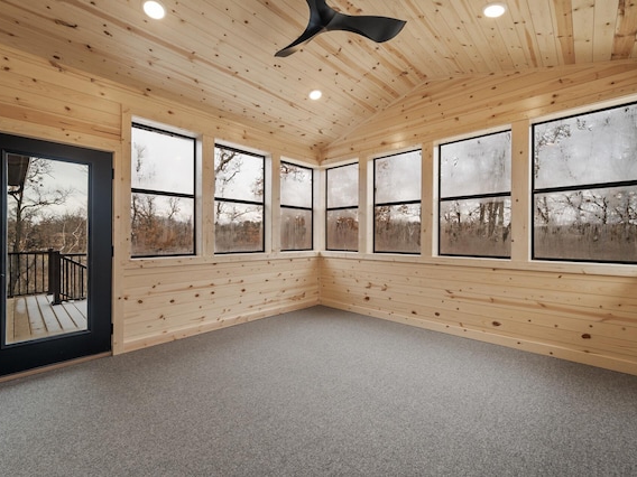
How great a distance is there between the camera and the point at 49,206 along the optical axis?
2960mm

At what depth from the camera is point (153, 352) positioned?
3.39 metres

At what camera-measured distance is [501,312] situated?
11.7 feet

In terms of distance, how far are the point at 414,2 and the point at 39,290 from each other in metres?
4.22

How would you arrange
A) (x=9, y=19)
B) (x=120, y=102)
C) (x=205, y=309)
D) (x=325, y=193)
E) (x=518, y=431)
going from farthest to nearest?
(x=325, y=193) > (x=205, y=309) > (x=120, y=102) > (x=9, y=19) > (x=518, y=431)

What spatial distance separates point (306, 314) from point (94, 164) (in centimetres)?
331

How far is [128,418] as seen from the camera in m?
2.14

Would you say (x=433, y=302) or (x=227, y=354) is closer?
(x=227, y=354)

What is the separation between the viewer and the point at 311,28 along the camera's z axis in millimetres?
2511

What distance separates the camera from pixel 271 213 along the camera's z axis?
488cm

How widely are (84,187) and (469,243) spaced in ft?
14.1

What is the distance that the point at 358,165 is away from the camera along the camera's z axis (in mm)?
5137

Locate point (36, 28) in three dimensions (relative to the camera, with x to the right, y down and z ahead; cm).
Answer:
(-230, -172, 264)

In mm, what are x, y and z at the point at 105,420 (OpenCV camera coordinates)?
(-1397, 1200, 2120)

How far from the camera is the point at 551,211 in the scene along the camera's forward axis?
3.36 metres

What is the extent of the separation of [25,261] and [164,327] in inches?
56.2

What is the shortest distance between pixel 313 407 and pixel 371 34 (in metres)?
2.85

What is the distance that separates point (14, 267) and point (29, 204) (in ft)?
1.83

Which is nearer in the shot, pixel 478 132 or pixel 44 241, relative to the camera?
pixel 44 241

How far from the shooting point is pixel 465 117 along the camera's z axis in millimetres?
3891

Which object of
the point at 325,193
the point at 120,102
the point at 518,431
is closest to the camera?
the point at 518,431

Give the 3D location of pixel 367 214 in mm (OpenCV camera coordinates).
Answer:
(765, -376, 4948)

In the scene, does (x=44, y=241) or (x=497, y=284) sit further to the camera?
(x=497, y=284)
